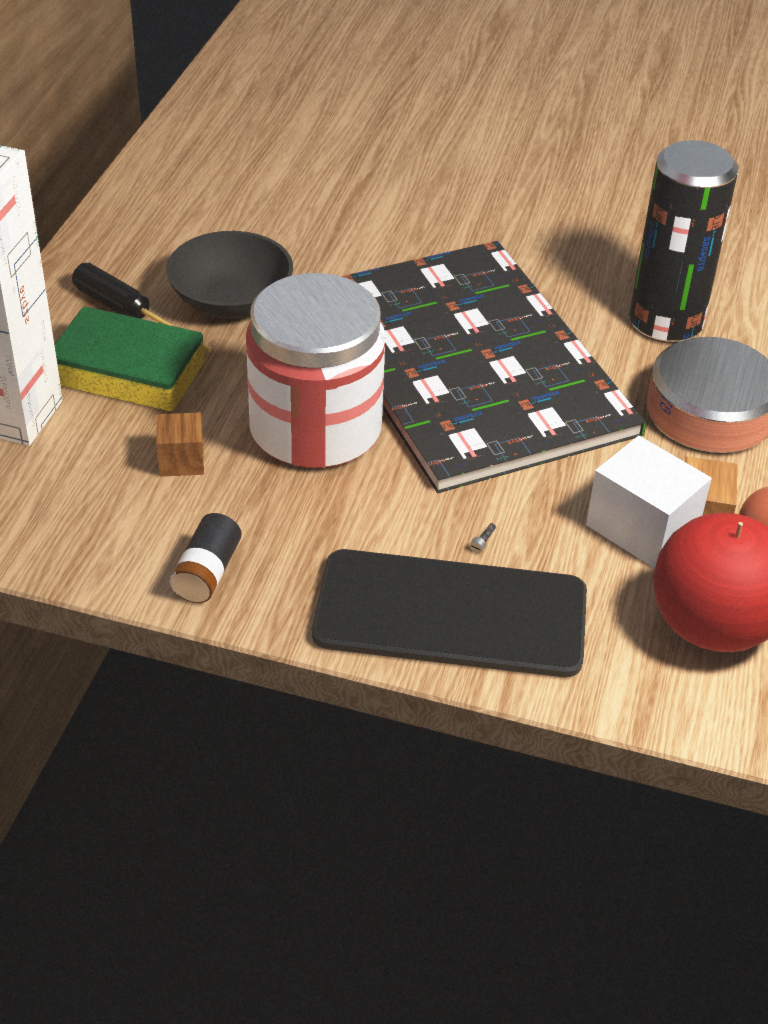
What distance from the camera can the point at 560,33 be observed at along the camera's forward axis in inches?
54.79

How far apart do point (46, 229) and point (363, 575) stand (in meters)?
0.843

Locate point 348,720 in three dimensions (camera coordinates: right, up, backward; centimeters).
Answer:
(-4.6, -27.2, -199.9)

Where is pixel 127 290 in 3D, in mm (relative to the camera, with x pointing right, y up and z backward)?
(-178, 154, -1067)

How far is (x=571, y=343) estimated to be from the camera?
105.1 centimetres

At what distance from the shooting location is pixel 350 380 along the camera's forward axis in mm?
923

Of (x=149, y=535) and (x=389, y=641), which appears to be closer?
(x=389, y=641)

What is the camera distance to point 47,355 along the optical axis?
0.972 metres

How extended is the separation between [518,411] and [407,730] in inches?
41.42

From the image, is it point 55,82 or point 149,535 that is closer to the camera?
point 149,535

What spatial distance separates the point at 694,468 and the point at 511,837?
1.054m

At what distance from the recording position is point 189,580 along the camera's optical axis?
2.872 feet

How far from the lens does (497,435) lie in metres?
0.982

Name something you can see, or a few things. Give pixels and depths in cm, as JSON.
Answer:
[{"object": "block", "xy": [645, 498], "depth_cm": 89.5}, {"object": "battery", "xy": [205, 558], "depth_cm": 88.0}]

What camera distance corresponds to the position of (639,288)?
105.9cm

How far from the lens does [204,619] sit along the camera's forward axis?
2.887ft

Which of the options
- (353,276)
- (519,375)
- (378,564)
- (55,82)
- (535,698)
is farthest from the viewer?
(55,82)

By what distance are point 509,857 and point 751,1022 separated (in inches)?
13.10
